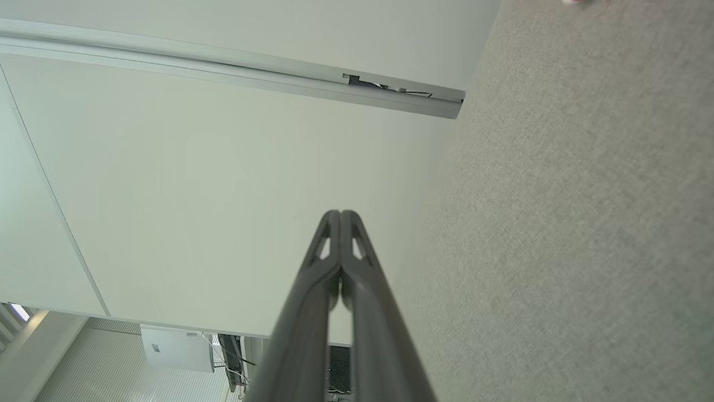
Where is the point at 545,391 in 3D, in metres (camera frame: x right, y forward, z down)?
(0.109, 0.179, 0.111)

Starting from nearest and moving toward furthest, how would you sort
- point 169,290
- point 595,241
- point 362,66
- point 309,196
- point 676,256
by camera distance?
1. point 676,256
2. point 595,241
3. point 362,66
4. point 309,196
5. point 169,290

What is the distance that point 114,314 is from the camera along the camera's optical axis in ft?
3.63

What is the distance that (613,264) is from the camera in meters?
0.15

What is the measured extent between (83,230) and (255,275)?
0.53m

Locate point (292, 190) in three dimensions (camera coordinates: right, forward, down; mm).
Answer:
(-171, 799, -28)

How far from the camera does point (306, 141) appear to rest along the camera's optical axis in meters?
0.71

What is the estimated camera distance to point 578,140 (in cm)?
18.2

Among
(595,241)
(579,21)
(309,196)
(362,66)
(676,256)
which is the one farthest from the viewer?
(309,196)

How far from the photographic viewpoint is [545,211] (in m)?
0.20

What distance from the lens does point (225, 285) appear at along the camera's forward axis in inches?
40.25

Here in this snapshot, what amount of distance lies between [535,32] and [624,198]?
157mm

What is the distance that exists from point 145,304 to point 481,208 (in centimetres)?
126.8

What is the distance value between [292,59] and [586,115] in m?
0.55

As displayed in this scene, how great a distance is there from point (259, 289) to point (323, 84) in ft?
2.38

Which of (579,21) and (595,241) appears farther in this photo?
(579,21)

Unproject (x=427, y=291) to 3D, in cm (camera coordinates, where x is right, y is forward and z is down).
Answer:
(8.3, 37.1, 10.7)

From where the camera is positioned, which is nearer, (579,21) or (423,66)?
(579,21)

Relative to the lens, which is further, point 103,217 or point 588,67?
point 103,217

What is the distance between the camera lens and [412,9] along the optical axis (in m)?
0.56

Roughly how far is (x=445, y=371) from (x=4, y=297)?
5.114ft

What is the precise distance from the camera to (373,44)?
592 mm

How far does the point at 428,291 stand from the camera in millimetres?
366
